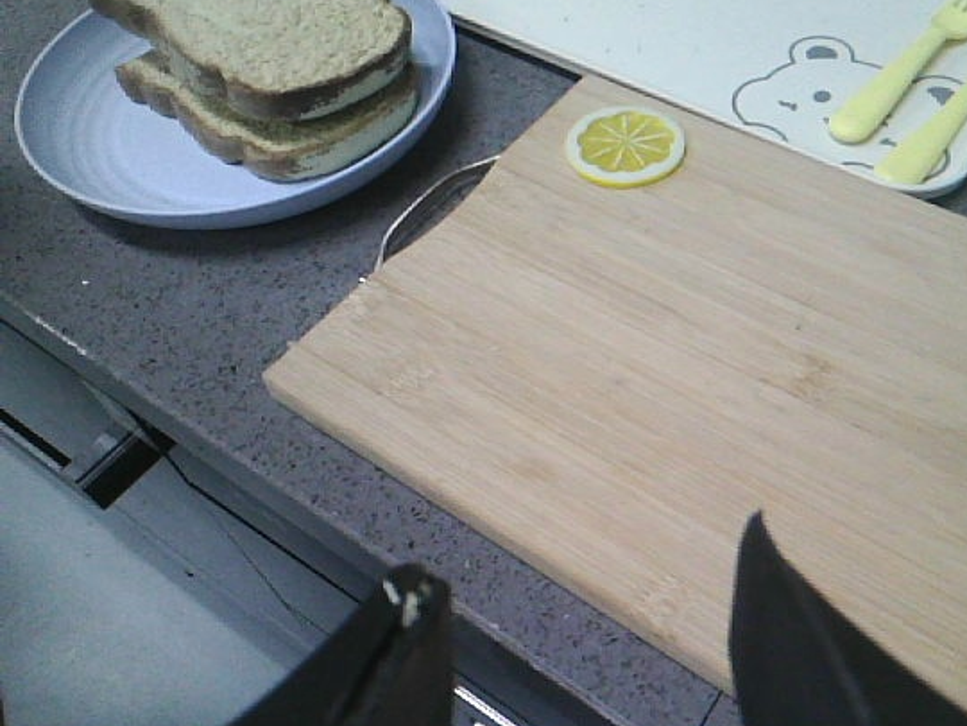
**Question:** Which way should the wrist camera pan, left or right, to push the round plate at (126, 160) out of the image soonest?
**Answer:** right

**Question:** If a marble started at the round plate at (126, 160) and rolled straight toward the right edge of the photo, would it cross the photo's centre line?
**Answer:** yes

**Question:** Is a leftward sweep from the image centre the one that risks meeting the bread at (283, 43)?
**Answer:** yes

